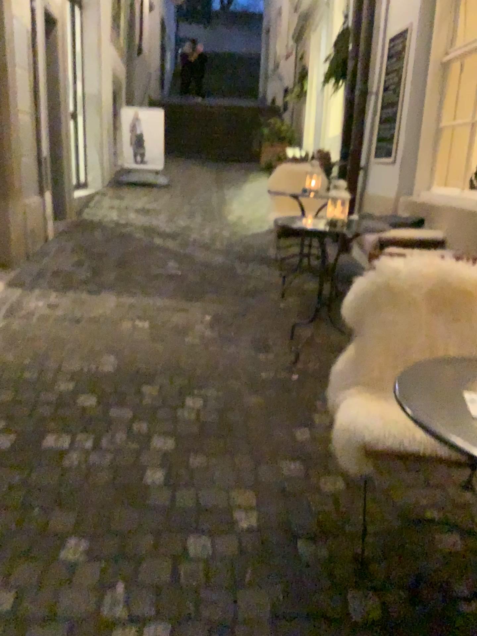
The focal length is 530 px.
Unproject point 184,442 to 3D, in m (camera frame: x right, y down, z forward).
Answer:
(-0.22, 0.53, 2.14)

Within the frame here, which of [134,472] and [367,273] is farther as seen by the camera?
[134,472]

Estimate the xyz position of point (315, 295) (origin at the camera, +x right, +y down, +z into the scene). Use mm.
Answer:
(434, -85, 2955)

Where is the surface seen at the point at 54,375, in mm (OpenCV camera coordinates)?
(-871, 306, 2531)

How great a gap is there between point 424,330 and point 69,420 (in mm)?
1448

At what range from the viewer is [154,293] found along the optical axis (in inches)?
146

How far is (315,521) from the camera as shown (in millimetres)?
1790

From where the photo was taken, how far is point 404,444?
55.3 inches

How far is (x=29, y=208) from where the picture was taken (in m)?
4.07

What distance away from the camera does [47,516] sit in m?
1.70

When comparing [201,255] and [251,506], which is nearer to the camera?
[251,506]

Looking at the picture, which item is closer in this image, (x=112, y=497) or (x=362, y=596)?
(x=362, y=596)

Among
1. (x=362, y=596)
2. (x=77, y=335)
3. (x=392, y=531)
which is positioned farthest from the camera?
(x=77, y=335)

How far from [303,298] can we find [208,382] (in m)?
1.39

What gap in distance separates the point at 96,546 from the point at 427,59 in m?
3.77

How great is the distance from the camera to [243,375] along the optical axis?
8.91 ft

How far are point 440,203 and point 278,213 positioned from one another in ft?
4.88

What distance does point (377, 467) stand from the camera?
188 centimetres

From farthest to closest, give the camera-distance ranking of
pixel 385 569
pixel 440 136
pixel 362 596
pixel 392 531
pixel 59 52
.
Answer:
1. pixel 59 52
2. pixel 440 136
3. pixel 392 531
4. pixel 385 569
5. pixel 362 596

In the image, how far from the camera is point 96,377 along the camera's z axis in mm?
2545

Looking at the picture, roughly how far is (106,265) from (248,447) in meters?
2.47

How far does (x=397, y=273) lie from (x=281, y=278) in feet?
8.24

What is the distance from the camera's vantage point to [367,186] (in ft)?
16.1
